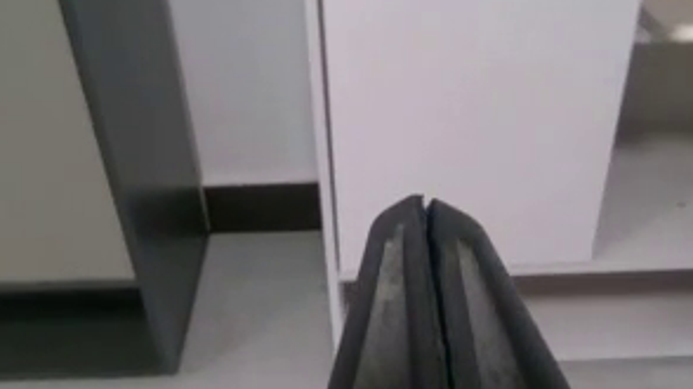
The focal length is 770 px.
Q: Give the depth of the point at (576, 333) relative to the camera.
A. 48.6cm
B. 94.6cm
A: B
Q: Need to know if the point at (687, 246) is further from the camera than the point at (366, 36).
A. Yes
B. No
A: A
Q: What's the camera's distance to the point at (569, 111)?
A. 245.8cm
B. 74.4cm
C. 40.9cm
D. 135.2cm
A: B
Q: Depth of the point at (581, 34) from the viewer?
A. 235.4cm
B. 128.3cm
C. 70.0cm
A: C
